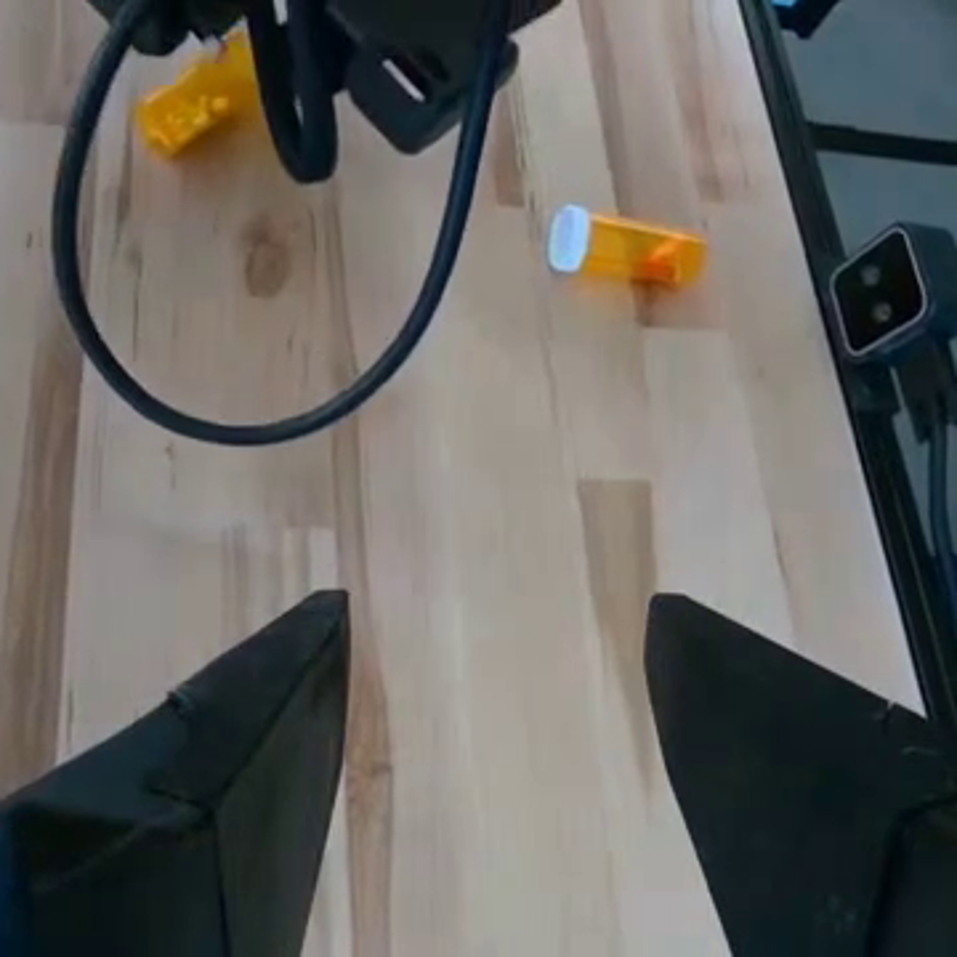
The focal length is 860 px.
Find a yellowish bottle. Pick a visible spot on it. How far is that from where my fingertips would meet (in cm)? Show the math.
Where the fingertips would meet: at (516, 636), depth ≈ 11.0 cm
Yellowish bottle: at (610, 248), depth ≈ 36.1 cm
Forward = object depth - fingertip depth = 36.1 - 11.0 = 25.1 cm
Right of the fingertips ≈ 6.3 cm
Down from the fingertips ≈ -11.8 cm
Total distance = √(forward² + right² + down²) = √(25.1² + 6.3² + (-11.8)²) = 28.4 cm
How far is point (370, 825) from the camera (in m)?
0.273
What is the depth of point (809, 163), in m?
0.425
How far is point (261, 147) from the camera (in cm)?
35.5
